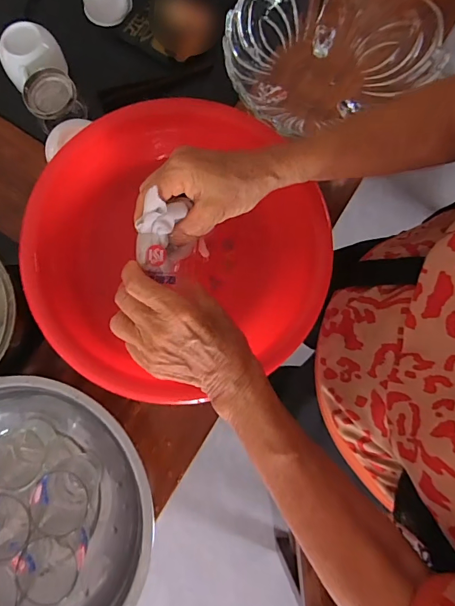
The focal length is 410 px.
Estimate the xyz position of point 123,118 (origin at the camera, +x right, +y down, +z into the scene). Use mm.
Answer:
(-112, -199, 406)

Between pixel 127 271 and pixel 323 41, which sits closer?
pixel 127 271

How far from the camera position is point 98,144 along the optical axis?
1.346ft

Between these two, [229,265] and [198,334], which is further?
[229,265]

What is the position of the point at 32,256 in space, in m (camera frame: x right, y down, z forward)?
(-0.198, -0.048, 0.392)

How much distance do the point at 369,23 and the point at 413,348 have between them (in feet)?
1.26

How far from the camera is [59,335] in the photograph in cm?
38.8

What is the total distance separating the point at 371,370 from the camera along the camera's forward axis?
38.4 centimetres

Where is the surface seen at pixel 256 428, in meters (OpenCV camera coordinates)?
(0.018, 0.088, 0.315)

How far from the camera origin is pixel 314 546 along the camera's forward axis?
0.31 metres

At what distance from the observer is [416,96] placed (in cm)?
32.7

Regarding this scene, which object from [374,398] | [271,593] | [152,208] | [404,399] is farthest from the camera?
[271,593]

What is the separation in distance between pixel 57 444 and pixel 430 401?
14.63 inches

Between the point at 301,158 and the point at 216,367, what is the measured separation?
17.4 cm

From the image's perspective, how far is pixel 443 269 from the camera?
0.31 metres

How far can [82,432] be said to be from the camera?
45.6 cm

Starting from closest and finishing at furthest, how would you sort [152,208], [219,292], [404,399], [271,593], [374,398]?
1. [152,208]
2. [404,399]
3. [374,398]
4. [219,292]
5. [271,593]

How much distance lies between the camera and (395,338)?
366mm

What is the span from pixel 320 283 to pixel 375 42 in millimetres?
312

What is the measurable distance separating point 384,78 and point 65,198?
0.40m

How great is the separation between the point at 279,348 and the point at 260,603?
1048 mm

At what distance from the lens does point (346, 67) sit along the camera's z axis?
0.50 meters
